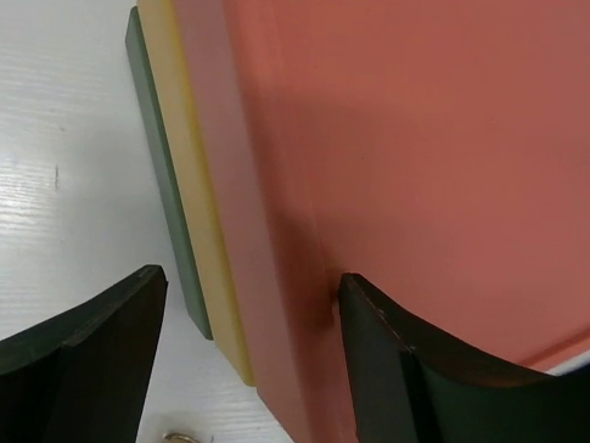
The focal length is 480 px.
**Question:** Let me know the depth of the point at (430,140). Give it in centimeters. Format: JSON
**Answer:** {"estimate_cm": 16.2}

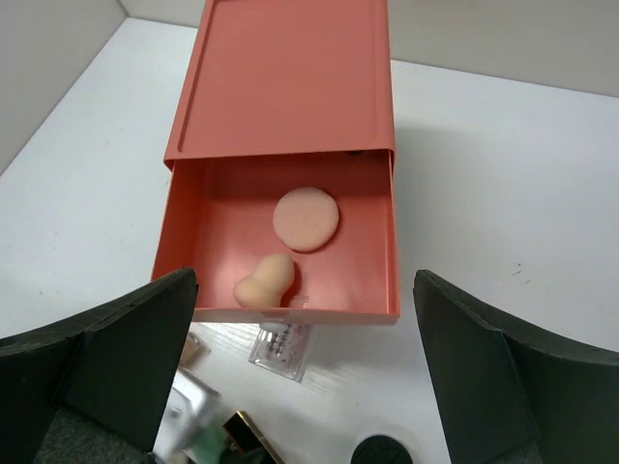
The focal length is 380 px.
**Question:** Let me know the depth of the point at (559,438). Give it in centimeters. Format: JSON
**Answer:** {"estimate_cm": 6.3}

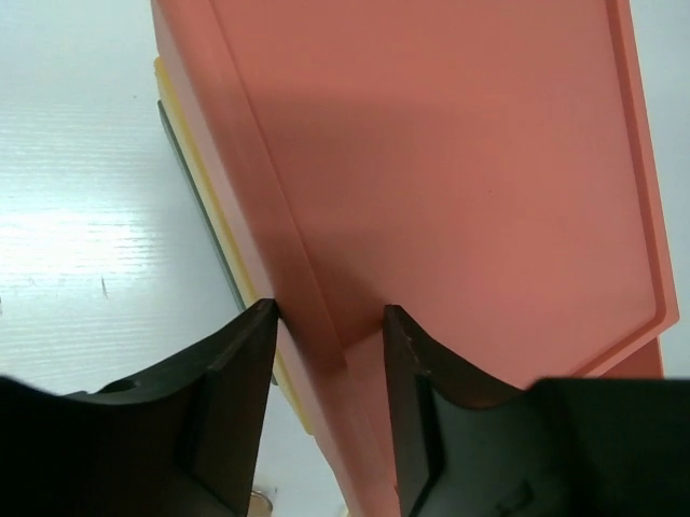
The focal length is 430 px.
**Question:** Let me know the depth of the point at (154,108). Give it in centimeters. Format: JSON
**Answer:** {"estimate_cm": 30.8}

